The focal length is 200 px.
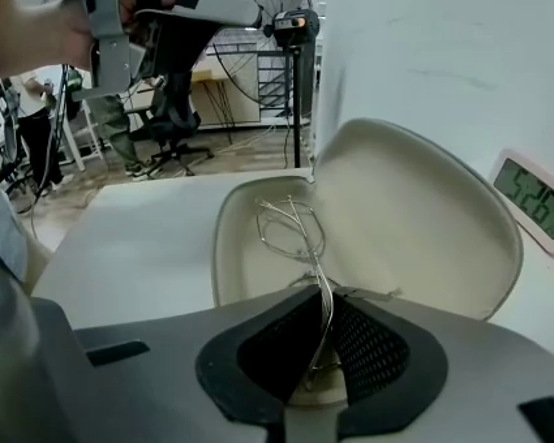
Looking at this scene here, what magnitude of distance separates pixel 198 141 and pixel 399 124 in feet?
7.594

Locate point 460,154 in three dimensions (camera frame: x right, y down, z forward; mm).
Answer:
(346, -120, 256)

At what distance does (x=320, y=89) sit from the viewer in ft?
4.216

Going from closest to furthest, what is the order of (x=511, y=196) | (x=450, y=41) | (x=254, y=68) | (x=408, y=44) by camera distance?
(x=511, y=196) < (x=450, y=41) < (x=408, y=44) < (x=254, y=68)

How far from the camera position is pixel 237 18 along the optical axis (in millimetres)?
123

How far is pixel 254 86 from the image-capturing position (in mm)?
2054

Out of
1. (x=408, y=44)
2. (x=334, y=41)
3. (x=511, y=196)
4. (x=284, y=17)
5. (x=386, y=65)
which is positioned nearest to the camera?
(x=511, y=196)

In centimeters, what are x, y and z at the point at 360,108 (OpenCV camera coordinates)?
(32.8, -46.5, 67.3)

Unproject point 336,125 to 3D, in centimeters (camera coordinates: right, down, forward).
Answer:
(32.7, -54.9, 100.1)

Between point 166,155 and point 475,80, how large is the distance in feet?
7.035

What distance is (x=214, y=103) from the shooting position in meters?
2.067

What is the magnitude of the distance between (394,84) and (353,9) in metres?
0.561

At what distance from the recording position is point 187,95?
132.3cm

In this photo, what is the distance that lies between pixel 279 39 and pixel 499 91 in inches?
34.05

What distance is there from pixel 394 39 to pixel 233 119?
222.4cm

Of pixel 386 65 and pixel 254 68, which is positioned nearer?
pixel 386 65

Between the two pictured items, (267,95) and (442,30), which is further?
(267,95)

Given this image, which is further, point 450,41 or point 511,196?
point 450,41

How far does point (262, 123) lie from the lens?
2393 mm

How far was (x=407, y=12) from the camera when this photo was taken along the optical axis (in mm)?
264

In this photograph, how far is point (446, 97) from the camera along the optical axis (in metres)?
0.251

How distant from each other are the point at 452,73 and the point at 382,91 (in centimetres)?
30.1

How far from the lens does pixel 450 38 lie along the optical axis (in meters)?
0.186
